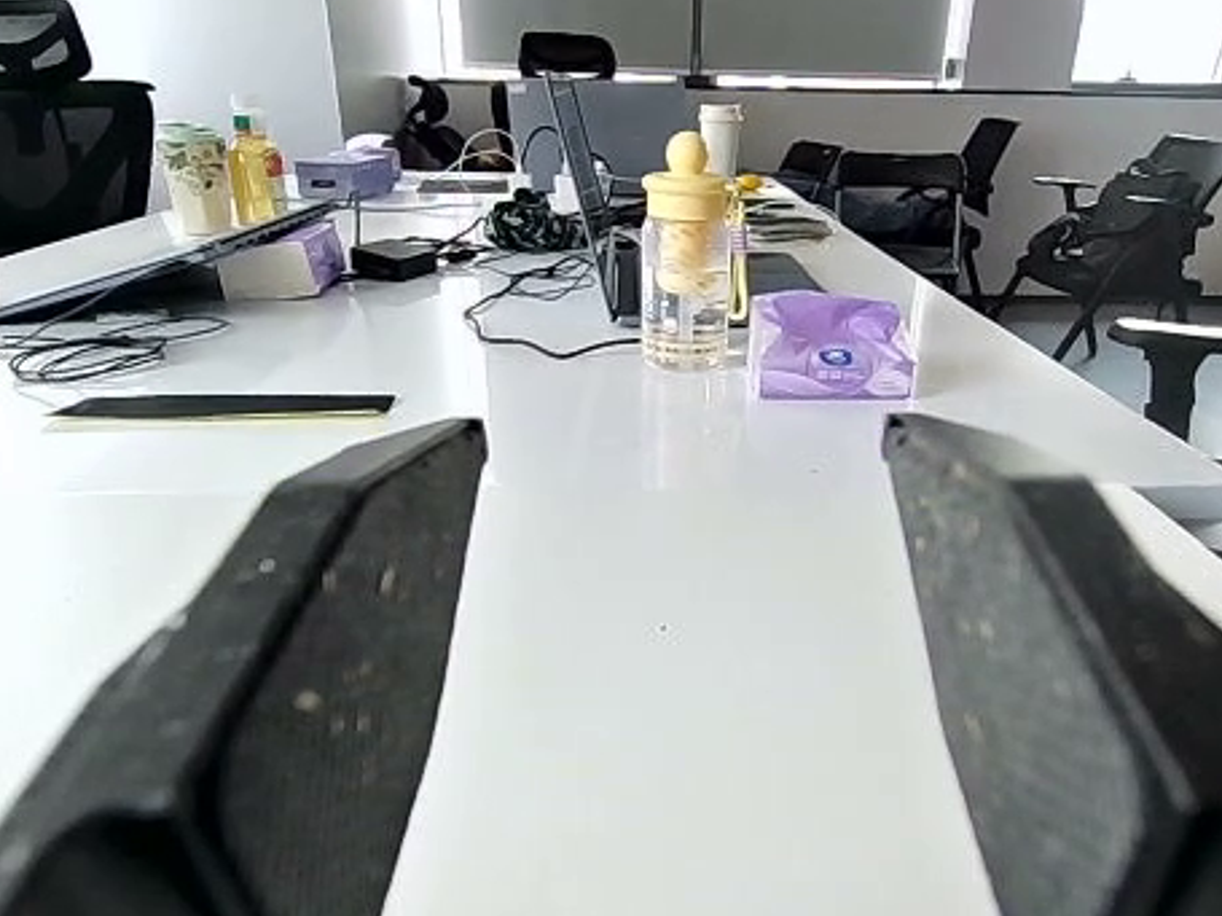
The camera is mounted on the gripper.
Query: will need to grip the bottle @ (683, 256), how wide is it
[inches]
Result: about 2.7 inches
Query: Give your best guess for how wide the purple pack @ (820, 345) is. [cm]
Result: about 7.9 centimeters
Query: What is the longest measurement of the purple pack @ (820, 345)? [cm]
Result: about 12.0 centimeters
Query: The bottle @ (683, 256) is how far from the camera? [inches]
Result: about 25.3 inches
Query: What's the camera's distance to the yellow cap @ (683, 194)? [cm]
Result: about 62.3 centimeters
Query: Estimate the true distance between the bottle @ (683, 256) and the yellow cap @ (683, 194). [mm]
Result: about 48 millimeters
